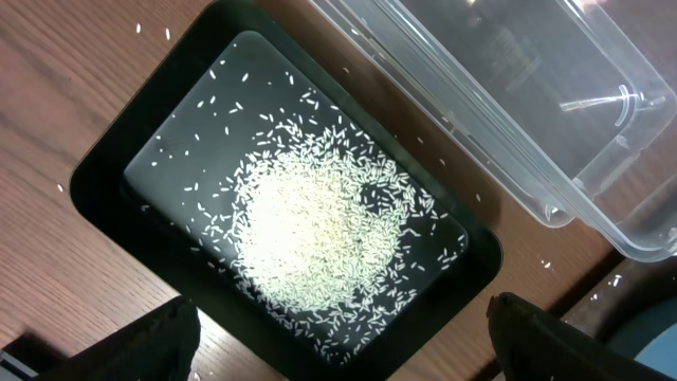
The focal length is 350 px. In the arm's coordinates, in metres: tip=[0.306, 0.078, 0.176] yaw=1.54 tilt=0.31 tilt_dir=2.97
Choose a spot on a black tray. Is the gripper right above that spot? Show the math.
Black tray: pixel (107, 200)
Where the gripper would land: (329, 198)
Gap right in the image ≈ -0.170 m
Gap up in the image ≈ -0.001 m
Image right, in the arm's axes = (cos(yaw), sin(yaw)) = (cos(1.54), sin(1.54)) = (0.031, 1.000)
Image up, in the arm's axes = (-sin(yaw), cos(yaw)) = (-1.000, 0.031)
Move = gap right · image right + gap up · image up = -0.170 · (0.031, 1.000) + (-0.001) · (-1.000, 0.031) = (-0.004, -0.170) m
New position = tip + move = (0.306, 0.078) + (-0.004, -0.170) = (0.302, -0.092) m
Distance to move = √((-0.004)² + (-0.170)²) = 0.170 m
Lined up (within 0.02 m)? 0.170 ≥ 0.02, so no
